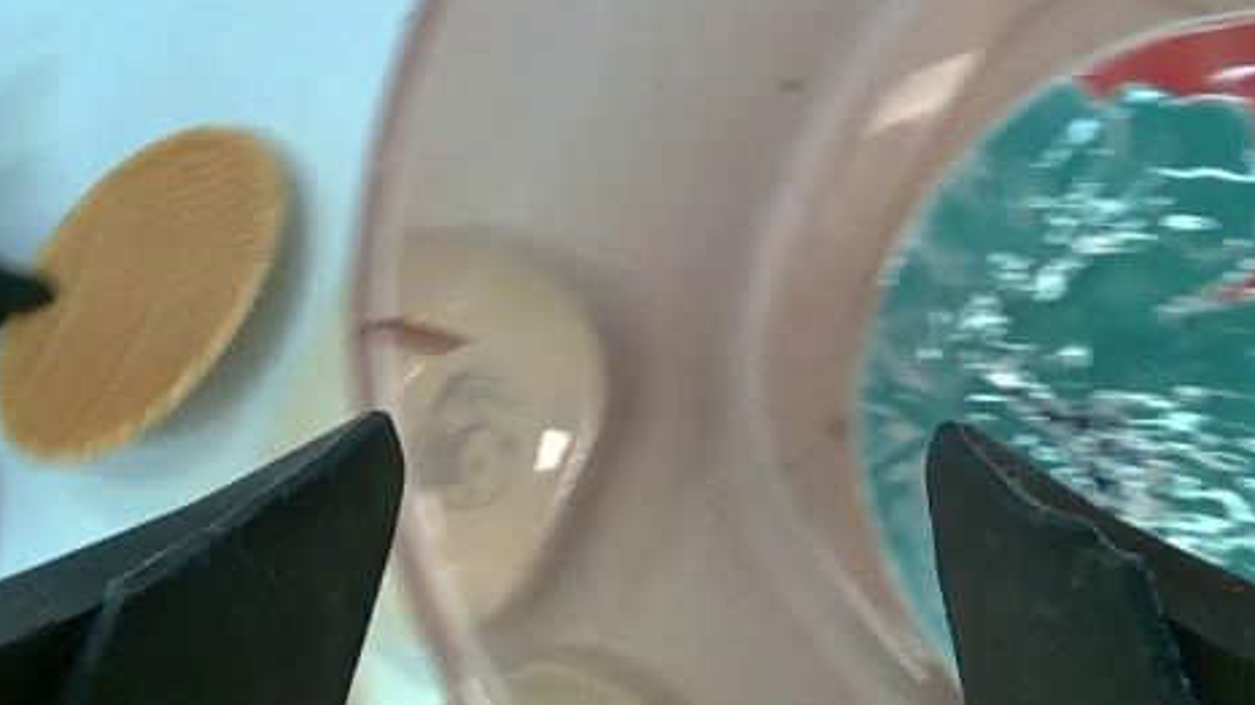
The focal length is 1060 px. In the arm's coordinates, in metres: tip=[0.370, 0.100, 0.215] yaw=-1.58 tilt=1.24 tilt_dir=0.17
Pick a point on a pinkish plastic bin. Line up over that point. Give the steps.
Pinkish plastic bin: pixel (653, 71)
Spot straight below the gripper: (978, 565)
Offset right in the image ≈ -0.115 m
Offset up in the image ≈ 0.197 m
Image right, in the arm's axes = (cos(yaw), sin(yaw)) = (cos(-1.58), sin(-1.58)) = (-0.009, -1.000)
Image up, in the arm's axes = (-sin(yaw), cos(yaw)) = (1.000, -0.009)
Move = offset right × image right + offset up × image up = -0.115 × (-0.009, -1.000) + 0.197 × (1.000, -0.009) = (0.198, 0.113) m
New position = tip + move = (0.370, 0.100) + (0.198, 0.113) = (0.568, 0.213) m
Length of the move = √(0.198² + 0.113²) = 0.228 m
Lined up before the move (within 0.02 m)? 0.228 ≥ 0.02, so no
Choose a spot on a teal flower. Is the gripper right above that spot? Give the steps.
Teal flower: pixel (1191, 340)
Spot straight below the gripper: (978, 565)
Offset right in the image ≈ 0.067 m
Offset up in the image ≈ 0.056 m
Image right, in the arm's axes = (cos(yaw), sin(yaw)) = (cos(-1.58), sin(-1.58)) = (-0.009, -1.000)
Image up, in the arm's axes = (-sin(yaw), cos(yaw)) = (1.000, -0.009)
Move = offset right × image right + offset up × image up = 0.067 × (-0.009, -1.000) + 0.056 × (1.000, -0.009) = (0.055, -0.068) m
New position = tip + move = (0.370, 0.100) + (0.055, -0.068) = (0.425, 0.032) m
Length of the move = √(0.055² + (-0.068)²) = 0.087 m
Lined up (within 0.02 m)? 0.087 ≥ 0.02, so no
